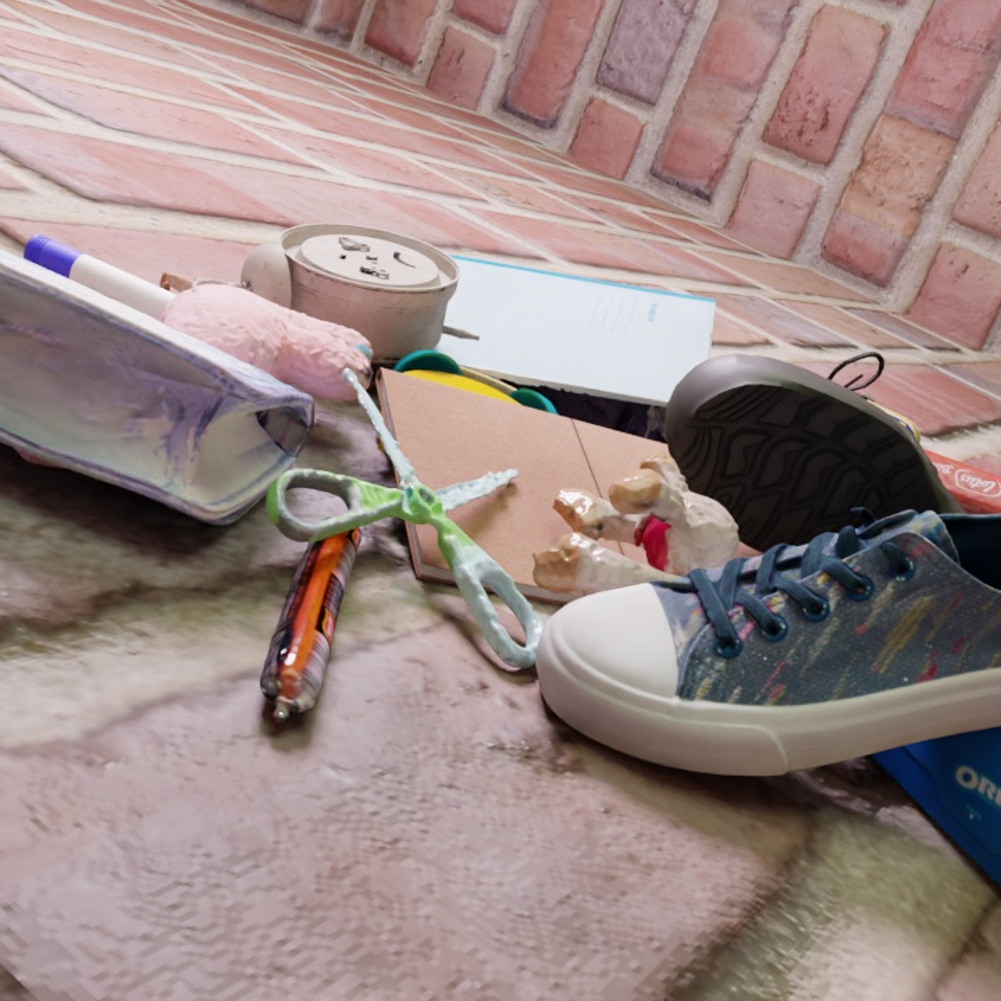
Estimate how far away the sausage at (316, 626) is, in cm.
45.4
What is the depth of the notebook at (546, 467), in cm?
62.5
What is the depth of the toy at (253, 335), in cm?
62.3
